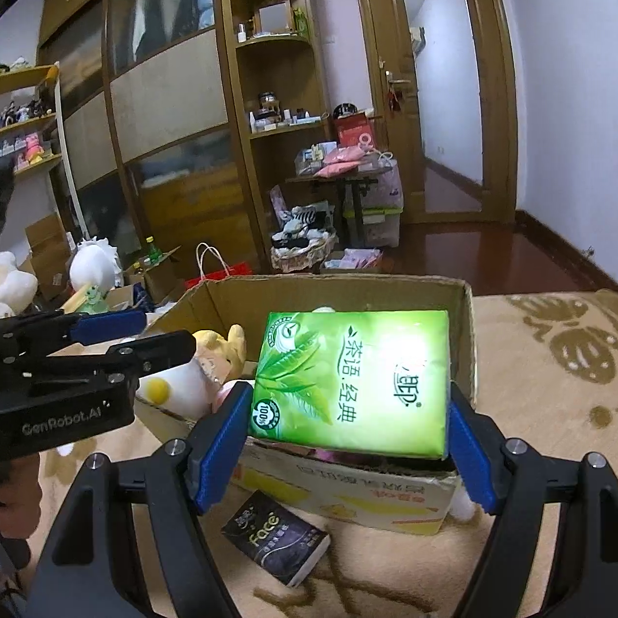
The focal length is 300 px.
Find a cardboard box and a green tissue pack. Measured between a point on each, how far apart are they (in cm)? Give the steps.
Cardboard box: at (337, 491), depth ~ 12.6 cm
Green tissue pack: at (340, 380), depth ~ 10.1 cm
Difference across the image ~ 6.4 cm
Depth difference = 12.6 - 10.1 = 2.5 cm
Distance = sqrt(difference across the image**2 + depth difference**2) = sqrt(6.4**2 + 2.5**2) = 6.9 cm
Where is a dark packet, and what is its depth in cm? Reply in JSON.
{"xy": [280, 542], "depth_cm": 14.5}
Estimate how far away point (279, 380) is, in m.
0.107
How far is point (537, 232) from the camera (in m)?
1.578
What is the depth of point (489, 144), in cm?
152.5
